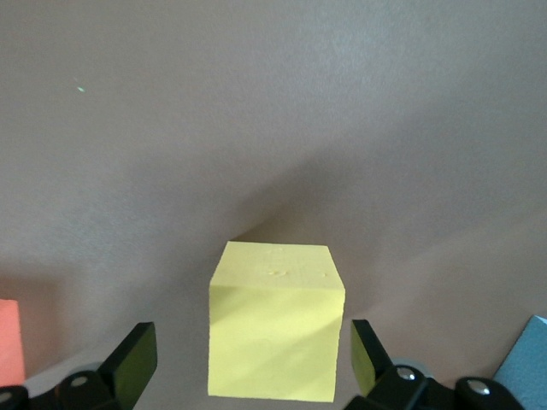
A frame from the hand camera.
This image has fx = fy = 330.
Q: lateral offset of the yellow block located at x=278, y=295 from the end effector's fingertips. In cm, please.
About 1.2 centimetres right.

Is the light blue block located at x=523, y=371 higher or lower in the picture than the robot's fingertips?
The light blue block located at x=523, y=371 is lower in the picture.

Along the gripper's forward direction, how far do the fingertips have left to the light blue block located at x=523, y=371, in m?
The light blue block located at x=523, y=371 is 0.037 metres ahead.

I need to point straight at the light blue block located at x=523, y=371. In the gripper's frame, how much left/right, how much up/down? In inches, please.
The alignment correction needed for the light blue block located at x=523, y=371 in the gripper's own frame is 6.6 inches right and 2.0 inches down.

